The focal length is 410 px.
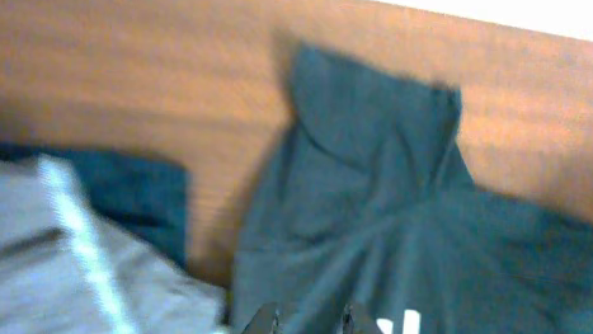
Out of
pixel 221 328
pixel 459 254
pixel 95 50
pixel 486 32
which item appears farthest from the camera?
pixel 486 32

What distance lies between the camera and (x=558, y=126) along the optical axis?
460mm

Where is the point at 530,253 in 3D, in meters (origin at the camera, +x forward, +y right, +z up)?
(0.432, 0.254, -0.094)

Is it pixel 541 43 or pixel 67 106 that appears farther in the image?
pixel 541 43

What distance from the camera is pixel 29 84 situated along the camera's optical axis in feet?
1.173

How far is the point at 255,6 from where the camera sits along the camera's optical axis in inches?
15.98

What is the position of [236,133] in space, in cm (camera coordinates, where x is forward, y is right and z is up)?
(38.7, -5.5, 3.0)

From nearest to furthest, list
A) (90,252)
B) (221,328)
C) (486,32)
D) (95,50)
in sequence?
(90,252) < (221,328) < (95,50) < (486,32)

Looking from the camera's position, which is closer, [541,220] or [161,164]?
[161,164]

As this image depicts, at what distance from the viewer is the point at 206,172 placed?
377 millimetres

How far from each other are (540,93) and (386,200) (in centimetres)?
23.0

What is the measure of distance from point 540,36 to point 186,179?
0.429 metres

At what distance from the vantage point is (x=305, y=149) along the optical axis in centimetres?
39.7

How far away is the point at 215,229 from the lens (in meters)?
0.371

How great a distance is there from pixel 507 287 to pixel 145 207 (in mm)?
368

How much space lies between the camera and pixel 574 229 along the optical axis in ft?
1.469

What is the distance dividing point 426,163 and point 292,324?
8.13 inches

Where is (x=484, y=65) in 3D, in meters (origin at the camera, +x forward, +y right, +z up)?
(0.450, 0.209, 0.113)

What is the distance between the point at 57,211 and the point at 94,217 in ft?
0.112

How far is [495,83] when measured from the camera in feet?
1.476

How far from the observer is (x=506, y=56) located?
0.457 meters

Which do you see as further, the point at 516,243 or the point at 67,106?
the point at 516,243

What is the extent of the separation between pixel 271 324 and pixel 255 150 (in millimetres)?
310
